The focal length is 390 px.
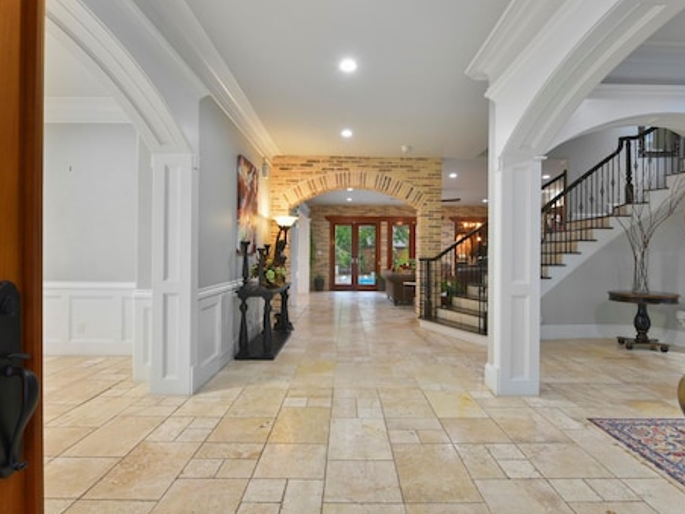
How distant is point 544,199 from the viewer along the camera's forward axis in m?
9.27

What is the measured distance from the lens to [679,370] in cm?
406

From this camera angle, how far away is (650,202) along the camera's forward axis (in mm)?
5054

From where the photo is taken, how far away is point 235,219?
4.70m

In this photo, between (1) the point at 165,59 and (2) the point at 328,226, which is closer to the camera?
(1) the point at 165,59

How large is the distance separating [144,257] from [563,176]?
7235 mm

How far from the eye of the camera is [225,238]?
14.2ft

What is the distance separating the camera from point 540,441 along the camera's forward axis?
8.21 ft

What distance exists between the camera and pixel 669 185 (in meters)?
4.91

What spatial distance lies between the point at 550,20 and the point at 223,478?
11.2ft

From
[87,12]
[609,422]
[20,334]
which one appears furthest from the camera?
[609,422]

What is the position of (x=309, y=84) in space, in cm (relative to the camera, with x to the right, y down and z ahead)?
(-32, -171, 382)

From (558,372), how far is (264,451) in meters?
3.15

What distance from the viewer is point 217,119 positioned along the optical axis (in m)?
4.07

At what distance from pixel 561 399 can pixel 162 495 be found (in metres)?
3.01

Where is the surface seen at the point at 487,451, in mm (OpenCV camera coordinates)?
(896, 1194, 2390)

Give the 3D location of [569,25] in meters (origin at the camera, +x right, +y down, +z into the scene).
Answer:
(1.41, -1.44, 2.37)

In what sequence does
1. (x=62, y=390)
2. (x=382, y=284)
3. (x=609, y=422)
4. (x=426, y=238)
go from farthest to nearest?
(x=382, y=284) > (x=426, y=238) > (x=62, y=390) > (x=609, y=422)

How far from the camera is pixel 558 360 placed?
4.46 meters

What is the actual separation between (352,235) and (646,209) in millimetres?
8871

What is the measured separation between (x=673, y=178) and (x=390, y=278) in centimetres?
598

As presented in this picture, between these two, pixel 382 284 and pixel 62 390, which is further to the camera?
pixel 382 284
